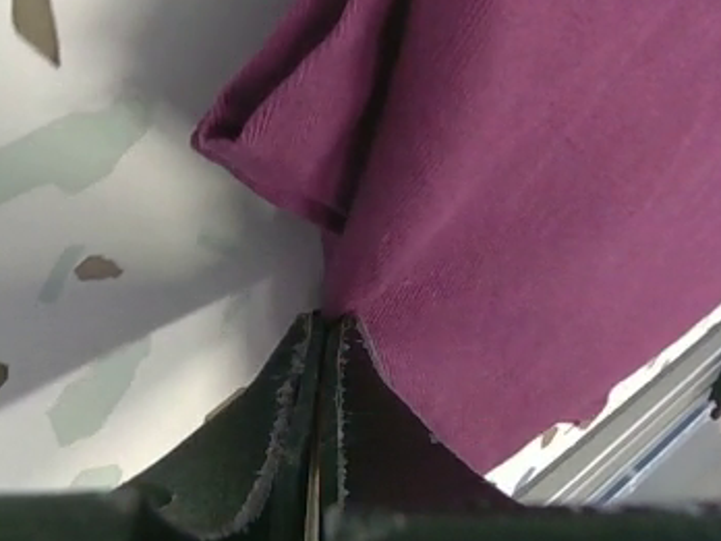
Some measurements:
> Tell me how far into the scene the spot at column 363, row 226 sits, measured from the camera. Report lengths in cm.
13.2 centimeters
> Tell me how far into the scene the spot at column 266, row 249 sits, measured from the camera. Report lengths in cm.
15.7 centimeters
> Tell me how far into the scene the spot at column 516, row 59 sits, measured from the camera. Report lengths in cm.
12.6 centimeters
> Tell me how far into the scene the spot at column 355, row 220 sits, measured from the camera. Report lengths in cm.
13.3 centimeters
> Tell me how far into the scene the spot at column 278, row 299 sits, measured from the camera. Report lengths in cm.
16.9 centimeters
